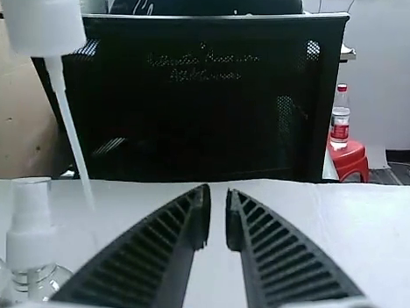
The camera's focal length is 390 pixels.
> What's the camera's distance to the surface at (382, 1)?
about 210.2 cm
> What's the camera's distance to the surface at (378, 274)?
about 34.6 cm
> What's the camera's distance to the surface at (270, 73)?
about 55.1 cm
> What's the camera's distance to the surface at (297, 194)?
about 47.2 cm
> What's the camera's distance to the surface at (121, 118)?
about 63.4 cm
